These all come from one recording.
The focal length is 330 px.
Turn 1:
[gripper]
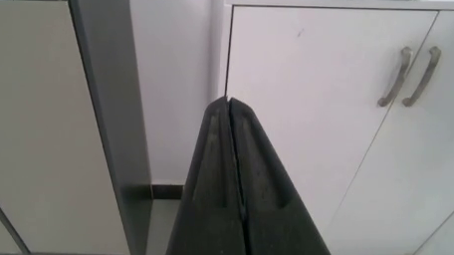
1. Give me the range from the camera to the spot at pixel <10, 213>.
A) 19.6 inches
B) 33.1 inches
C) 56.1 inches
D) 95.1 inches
A
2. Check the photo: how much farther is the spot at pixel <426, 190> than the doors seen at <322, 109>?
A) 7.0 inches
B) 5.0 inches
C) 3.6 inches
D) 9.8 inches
B
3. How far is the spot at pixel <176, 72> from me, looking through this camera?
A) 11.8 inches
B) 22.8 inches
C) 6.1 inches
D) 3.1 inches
B
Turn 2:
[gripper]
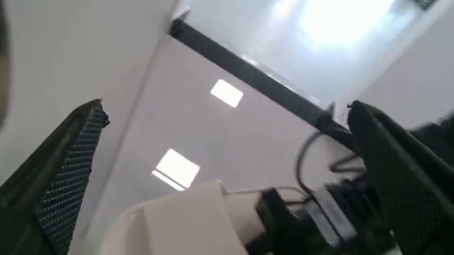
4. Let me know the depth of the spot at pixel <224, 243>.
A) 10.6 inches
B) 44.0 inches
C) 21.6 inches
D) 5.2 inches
A
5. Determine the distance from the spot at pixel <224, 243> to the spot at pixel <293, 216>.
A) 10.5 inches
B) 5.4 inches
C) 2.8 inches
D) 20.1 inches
C
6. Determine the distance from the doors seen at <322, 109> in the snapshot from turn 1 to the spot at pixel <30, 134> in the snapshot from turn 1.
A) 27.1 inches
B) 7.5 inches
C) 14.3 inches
C
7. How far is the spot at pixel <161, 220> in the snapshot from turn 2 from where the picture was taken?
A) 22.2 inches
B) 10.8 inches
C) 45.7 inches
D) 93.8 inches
B
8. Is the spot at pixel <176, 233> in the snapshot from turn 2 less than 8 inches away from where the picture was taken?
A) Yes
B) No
B
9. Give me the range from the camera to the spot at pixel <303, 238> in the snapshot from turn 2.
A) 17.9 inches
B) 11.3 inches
B
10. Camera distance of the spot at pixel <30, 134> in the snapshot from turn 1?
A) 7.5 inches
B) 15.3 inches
B
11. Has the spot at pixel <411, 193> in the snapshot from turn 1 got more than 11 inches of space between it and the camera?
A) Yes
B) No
A
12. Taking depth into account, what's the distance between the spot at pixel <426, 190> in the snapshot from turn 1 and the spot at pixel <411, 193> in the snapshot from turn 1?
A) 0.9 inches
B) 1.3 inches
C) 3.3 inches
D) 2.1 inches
A
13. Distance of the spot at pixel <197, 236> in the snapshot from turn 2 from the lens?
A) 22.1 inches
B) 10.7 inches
B
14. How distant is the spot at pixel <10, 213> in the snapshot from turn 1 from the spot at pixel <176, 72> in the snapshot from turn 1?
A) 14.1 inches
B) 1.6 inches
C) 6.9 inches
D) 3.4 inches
A
